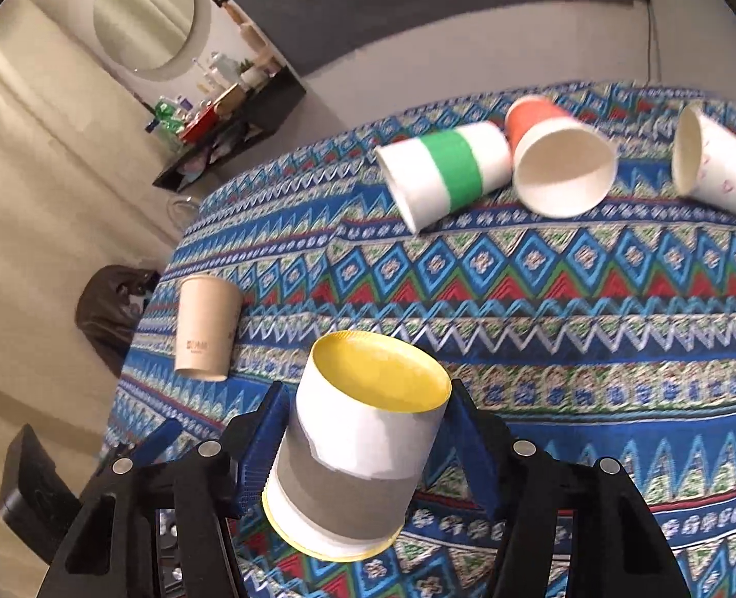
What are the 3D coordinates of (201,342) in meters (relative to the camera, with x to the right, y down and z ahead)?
(-0.143, 0.037, 0.244)

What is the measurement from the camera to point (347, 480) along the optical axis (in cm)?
9.6

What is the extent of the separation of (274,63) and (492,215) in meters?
1.040

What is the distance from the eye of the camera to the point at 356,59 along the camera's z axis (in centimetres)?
80.6

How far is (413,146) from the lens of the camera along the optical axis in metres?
0.198

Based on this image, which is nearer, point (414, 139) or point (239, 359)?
point (414, 139)

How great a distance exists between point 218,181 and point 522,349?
150.5 cm

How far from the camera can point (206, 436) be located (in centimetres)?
24.7

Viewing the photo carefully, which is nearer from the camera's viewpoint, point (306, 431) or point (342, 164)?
point (306, 431)

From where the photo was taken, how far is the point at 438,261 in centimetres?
22.5

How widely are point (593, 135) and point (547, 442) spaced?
0.588 ft

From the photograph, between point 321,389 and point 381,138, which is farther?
point 381,138

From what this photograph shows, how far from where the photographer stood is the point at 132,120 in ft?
2.954

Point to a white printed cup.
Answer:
[722, 171]

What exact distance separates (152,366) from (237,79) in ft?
3.392

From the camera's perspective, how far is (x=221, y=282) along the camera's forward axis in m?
0.269

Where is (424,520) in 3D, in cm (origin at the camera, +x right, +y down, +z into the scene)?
(3.2, 12.1, 14.0)

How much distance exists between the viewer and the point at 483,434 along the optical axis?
0.082 metres
